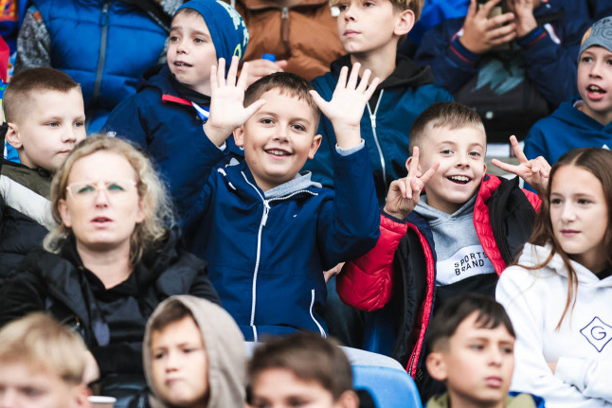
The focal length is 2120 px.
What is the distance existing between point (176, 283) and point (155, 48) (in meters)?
4.00

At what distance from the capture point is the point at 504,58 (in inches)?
436

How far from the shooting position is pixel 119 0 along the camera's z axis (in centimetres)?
1092

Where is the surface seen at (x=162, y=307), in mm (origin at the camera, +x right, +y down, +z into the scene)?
(-424, 305, 6273)

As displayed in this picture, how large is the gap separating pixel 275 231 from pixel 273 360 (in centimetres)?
262

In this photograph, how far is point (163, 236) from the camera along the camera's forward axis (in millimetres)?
7419

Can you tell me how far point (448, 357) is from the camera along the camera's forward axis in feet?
20.5

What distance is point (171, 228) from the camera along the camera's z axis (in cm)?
760

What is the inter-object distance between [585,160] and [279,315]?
1277 millimetres

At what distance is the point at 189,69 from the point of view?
380 inches

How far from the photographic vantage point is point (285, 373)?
217 inches

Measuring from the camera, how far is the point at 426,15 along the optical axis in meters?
12.4

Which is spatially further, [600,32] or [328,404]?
[600,32]

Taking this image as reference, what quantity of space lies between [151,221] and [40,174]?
1.43m

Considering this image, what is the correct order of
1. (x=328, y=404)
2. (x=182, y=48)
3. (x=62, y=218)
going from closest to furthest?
1. (x=328, y=404)
2. (x=62, y=218)
3. (x=182, y=48)

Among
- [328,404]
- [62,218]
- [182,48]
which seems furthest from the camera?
[182,48]

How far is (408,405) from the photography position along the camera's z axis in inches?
275

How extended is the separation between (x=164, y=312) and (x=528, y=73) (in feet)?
16.7

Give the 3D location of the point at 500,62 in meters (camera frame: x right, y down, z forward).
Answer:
(1.02, -0.74, 11.08)

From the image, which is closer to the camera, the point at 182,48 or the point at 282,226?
the point at 282,226

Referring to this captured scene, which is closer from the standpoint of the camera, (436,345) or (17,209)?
(436,345)

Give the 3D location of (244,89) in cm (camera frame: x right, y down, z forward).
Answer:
(-24, -45, 841)

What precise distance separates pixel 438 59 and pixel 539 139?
3.45ft
